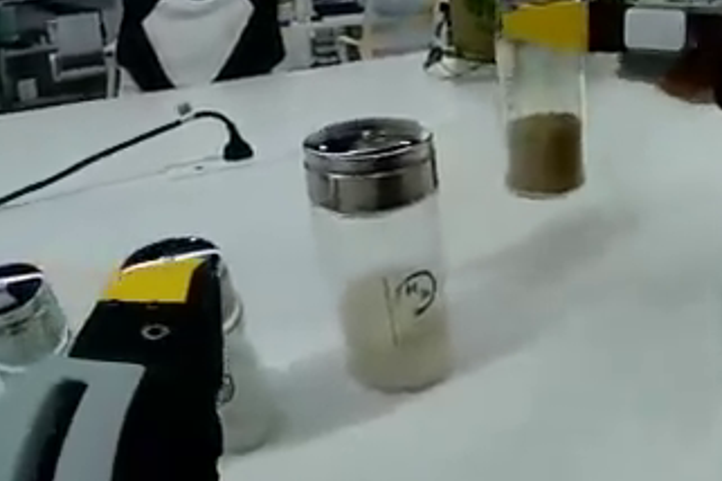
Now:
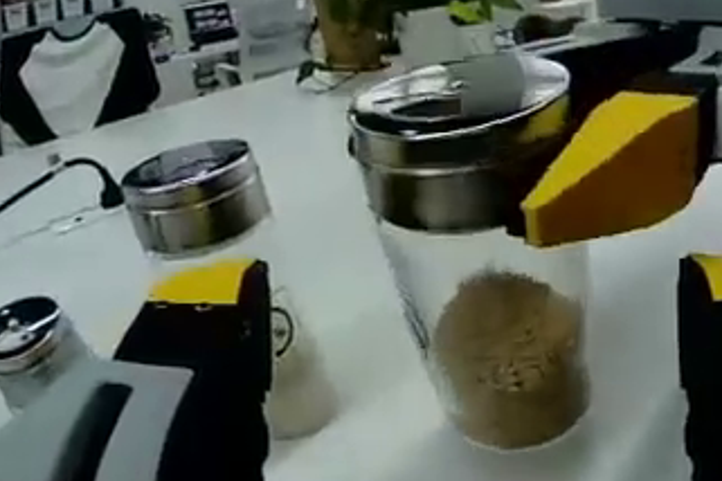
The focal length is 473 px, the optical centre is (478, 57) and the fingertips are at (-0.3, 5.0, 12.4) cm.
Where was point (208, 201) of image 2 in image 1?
[389, 172]
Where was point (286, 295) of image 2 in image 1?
[434, 260]
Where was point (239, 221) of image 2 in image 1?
[410, 193]
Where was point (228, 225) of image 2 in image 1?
[401, 196]
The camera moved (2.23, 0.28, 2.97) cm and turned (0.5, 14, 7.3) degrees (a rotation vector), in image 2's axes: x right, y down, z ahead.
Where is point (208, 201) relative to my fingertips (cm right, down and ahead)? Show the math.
Same point in image 1: (389, 172)
Lens distortion: too large to triangulate
Depth by eye ≈ 13.1 cm
Right of the camera ≈ -8.8 cm
Down from the camera ≈ 4.7 cm
From the fingertips = (right, down, depth) − fingertips = (-8.8, 4.7, 13.1) − (-0.3, 5.0, 12.4) = (-8.5, -0.3, 0.7) cm
If I closed now, would that point be between the fingertips? no
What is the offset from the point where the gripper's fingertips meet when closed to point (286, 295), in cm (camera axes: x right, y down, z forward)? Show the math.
Same point in image 1: (434, 260)
Lens distortion: too large to triangulate
Depth by eye ≈ 15.1 cm
Right of the camera ≈ -7.2 cm
Down from the camera ≈ 8.9 cm
From the fingertips = (right, down, depth) − fingertips = (-7.2, 8.9, 15.1) − (-0.3, 5.0, 12.4) = (-6.9, 3.9, 2.7) cm
If I closed now, would that point be between the fingertips? no
